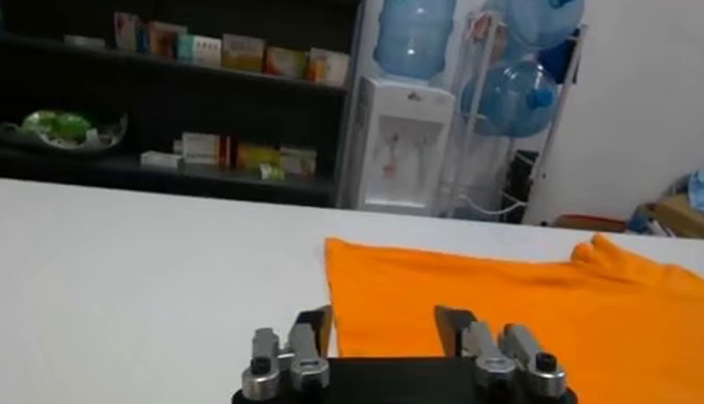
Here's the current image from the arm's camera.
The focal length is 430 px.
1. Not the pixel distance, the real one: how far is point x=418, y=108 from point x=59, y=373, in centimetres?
135.4
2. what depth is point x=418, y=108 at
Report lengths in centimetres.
149.0
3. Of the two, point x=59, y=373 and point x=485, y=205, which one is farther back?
point x=485, y=205
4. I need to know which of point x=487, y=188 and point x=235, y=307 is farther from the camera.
point x=487, y=188
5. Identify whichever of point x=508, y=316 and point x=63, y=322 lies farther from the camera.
point x=508, y=316
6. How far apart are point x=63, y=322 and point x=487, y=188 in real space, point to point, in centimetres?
195.9
